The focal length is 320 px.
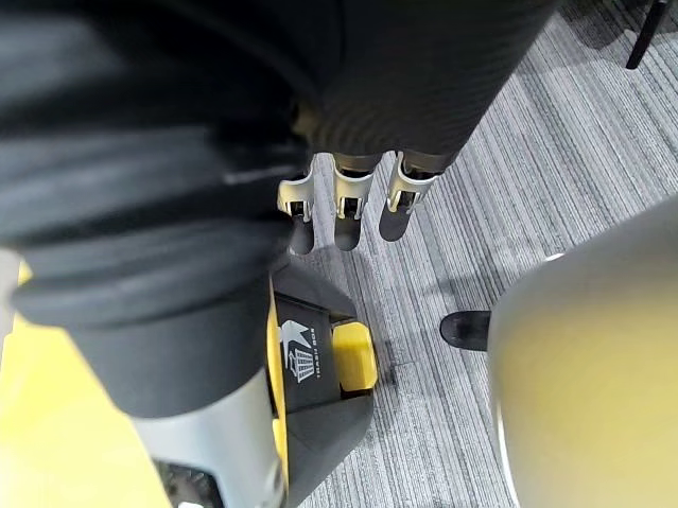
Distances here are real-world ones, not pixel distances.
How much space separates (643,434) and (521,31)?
131 millimetres

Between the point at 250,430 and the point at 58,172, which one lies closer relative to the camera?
the point at 58,172

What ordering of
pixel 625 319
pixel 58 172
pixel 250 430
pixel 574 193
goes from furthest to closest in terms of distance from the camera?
pixel 574 193 > pixel 625 319 > pixel 250 430 > pixel 58 172

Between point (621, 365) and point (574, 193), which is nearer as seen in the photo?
point (621, 365)

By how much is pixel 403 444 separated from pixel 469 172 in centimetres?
52.2

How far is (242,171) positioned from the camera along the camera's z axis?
0.05 metres

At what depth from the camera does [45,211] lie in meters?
0.04

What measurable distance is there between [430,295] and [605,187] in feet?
1.13

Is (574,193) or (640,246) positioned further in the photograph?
(574,193)

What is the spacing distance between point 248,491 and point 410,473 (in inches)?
23.36

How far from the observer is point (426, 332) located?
58.6 cm

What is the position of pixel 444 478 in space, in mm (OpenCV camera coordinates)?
(174, 374, 522)

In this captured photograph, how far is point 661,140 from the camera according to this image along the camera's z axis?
0.55 m

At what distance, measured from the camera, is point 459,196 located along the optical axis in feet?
2.07

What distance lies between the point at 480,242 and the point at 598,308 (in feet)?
1.76

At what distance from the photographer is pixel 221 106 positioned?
4.4 cm

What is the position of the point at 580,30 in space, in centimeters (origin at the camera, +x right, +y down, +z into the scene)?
(46.9, -43.5, 64.1)

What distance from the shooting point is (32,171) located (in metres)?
0.04

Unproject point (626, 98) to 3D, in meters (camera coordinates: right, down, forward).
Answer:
(0.512, -0.278, 0.586)

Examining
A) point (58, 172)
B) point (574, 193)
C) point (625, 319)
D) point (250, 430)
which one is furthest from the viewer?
point (574, 193)

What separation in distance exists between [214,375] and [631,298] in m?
0.11

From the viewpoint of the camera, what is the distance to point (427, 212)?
25.38 inches

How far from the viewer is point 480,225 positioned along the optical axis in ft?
1.98
